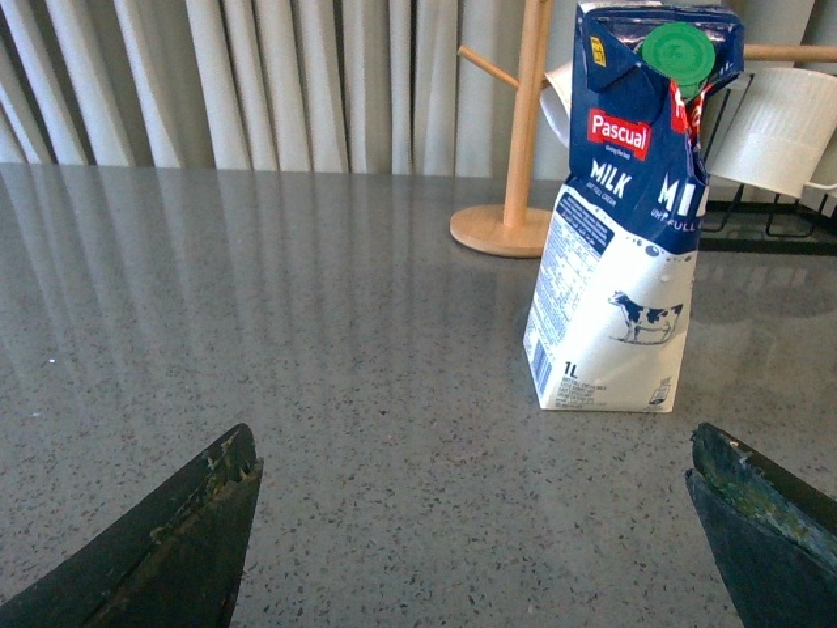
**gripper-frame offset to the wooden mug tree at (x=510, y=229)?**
0.082 meters right, 0.108 meters down, 0.411 meters forward.

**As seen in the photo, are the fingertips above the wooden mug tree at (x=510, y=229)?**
No.

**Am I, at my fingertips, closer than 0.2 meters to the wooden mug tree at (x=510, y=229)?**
No.

